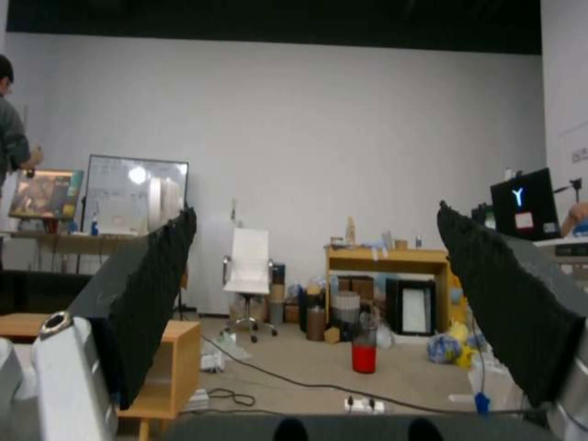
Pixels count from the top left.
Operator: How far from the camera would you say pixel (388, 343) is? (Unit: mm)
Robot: 3086 millimeters
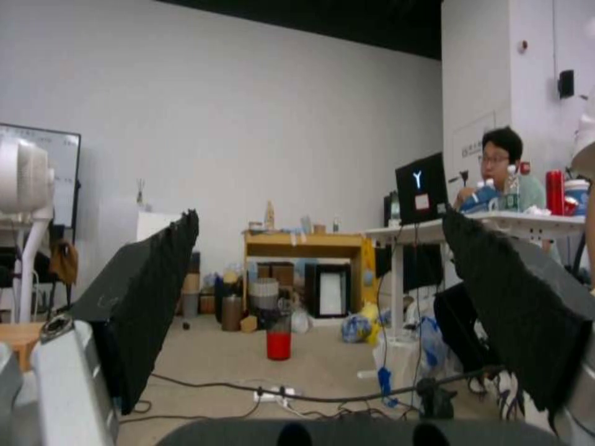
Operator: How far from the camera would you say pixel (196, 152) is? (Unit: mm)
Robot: 4098 millimeters
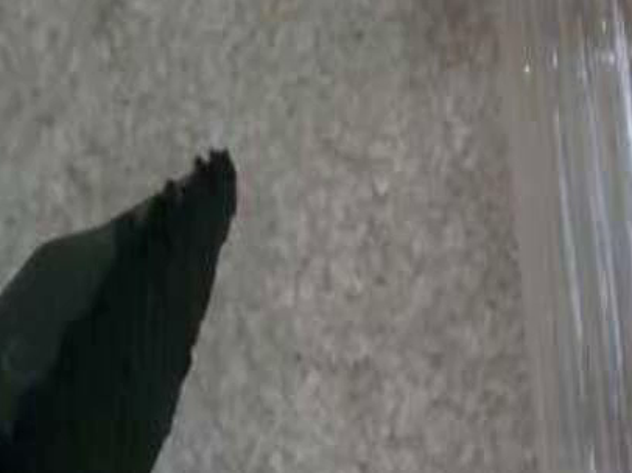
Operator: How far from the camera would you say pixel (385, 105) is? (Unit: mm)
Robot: 130 millimeters
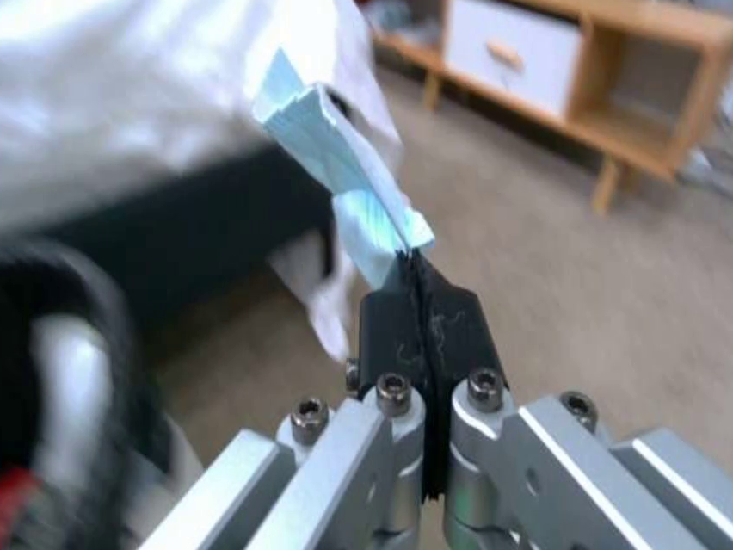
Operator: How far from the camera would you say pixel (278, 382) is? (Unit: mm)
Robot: 777 millimeters
